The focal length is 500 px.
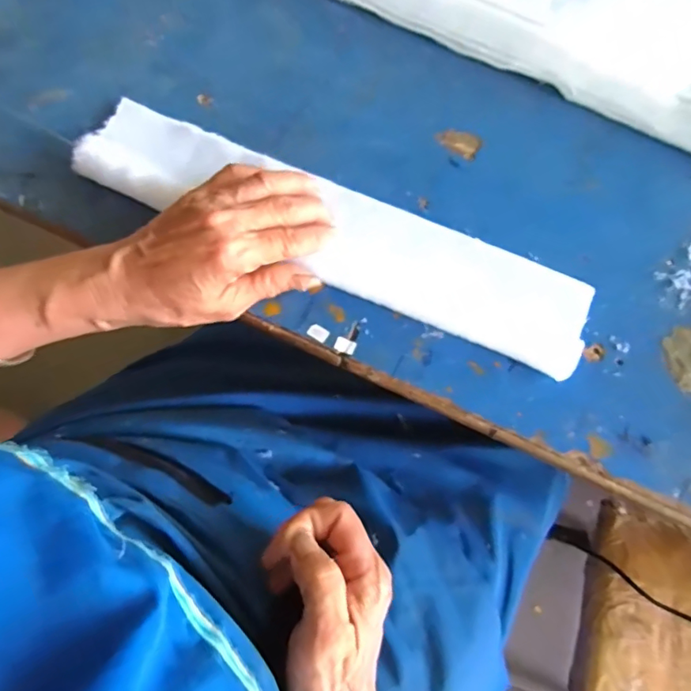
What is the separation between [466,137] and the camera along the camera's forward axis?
0.348 metres

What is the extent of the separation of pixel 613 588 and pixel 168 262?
498 millimetres

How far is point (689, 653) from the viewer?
1.511 ft

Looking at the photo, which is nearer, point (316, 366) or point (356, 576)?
point (356, 576)

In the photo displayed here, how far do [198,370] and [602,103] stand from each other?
0.409 m

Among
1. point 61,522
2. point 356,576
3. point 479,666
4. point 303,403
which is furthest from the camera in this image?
point 303,403

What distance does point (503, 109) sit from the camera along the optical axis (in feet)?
1.157

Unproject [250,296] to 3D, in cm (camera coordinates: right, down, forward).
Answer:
(-5.7, -3.0, 29.9)

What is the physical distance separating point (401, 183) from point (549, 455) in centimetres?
20.1

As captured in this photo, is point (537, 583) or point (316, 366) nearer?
point (316, 366)

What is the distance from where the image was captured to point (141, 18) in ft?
1.247

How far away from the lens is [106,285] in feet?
0.912

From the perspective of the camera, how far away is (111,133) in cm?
34.0

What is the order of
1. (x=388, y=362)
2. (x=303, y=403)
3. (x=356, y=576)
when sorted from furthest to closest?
(x=303, y=403)
(x=388, y=362)
(x=356, y=576)

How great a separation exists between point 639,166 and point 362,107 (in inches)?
7.68

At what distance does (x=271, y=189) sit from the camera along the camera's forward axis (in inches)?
11.38

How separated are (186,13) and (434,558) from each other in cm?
44.6

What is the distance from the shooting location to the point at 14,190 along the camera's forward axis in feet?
1.109

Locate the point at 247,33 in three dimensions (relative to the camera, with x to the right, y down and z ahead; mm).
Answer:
(-72, -231, 369)

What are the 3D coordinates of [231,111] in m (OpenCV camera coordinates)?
(-0.082, -0.168, 0.358)

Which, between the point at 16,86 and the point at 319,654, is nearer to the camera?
the point at 319,654

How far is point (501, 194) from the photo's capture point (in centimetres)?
33.8

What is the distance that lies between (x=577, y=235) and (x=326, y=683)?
0.975ft
